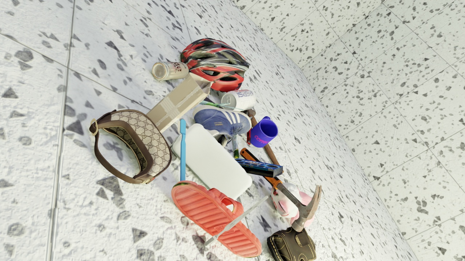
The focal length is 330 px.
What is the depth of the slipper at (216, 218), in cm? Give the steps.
Opposite edges: (174, 185), (261, 253)
Actual span across the line of sight ≈ 23.7 cm
Span in pixels = √((261 - 174)² + (253 - 185)²) = 110 px
Depth = focal length × actual span / span in pixels = 330 × 23.7 / 110 = 71.1 cm
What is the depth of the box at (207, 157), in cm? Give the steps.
Opposite edges: (180, 135), (239, 196)
Actual span across the line of sight ≈ 21.8 cm
Span in pixels = √((239 - 180)² + (196 - 135)²) = 85 px
Depth = focal length × actual span / span in pixels = 330 × 21.8 / 85 = 84.6 cm
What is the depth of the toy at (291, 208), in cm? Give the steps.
Opposite edges: (272, 188), (312, 222)
Actual span across the line of sight ≈ 17.2 cm
Span in pixels = √((312 - 272)² + (222 - 188)²) = 52 px
Depth = focal length × actual span / span in pixels = 330 × 17.2 / 52 = 109.2 cm
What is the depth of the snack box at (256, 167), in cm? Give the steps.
Opposite edges: (236, 161), (283, 170)
Actual span across the line of sight ≈ 13.7 cm
Span in pixels = √((283 - 236)² + (170 - 161)²) = 48 px
Depth = focal length × actual span / span in pixels = 330 × 13.7 / 48 = 94.2 cm
